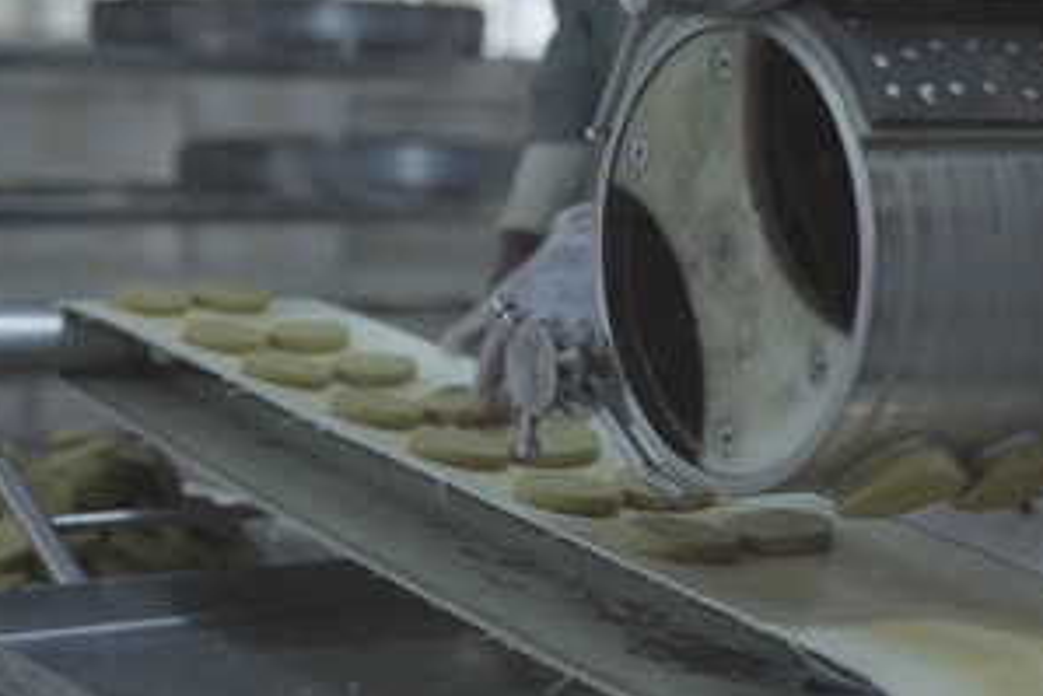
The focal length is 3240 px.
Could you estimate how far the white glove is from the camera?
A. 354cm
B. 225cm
B.
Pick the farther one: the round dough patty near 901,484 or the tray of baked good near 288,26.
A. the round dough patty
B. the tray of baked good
B.
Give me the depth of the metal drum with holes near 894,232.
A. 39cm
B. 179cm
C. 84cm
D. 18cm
B.
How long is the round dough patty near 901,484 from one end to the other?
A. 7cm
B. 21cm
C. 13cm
A.
